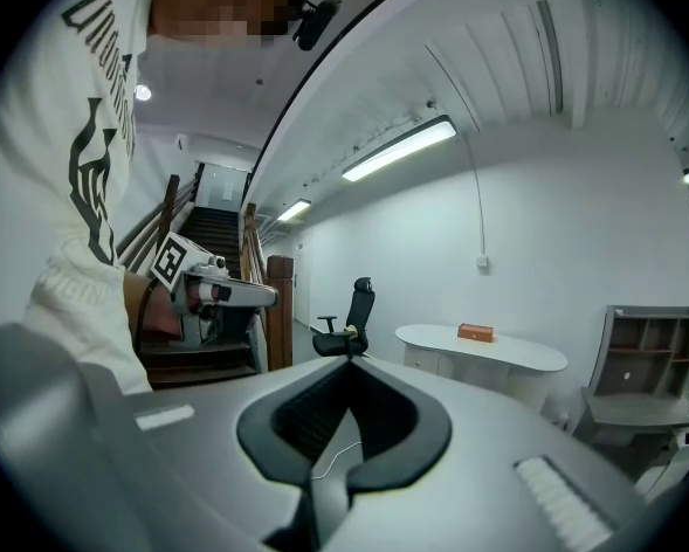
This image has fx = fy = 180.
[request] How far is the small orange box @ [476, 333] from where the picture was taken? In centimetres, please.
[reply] 104.1 centimetres or so.
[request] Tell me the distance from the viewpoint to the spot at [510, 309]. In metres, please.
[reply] Somewhere near 1.046 metres.
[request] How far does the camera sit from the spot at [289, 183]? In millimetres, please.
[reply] That's 2582 millimetres.
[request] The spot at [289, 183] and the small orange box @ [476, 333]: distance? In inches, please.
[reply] Best guess: 120.0 inches.
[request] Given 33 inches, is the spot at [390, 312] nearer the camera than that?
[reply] no
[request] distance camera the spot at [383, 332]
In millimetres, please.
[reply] I'd say 2111 millimetres.
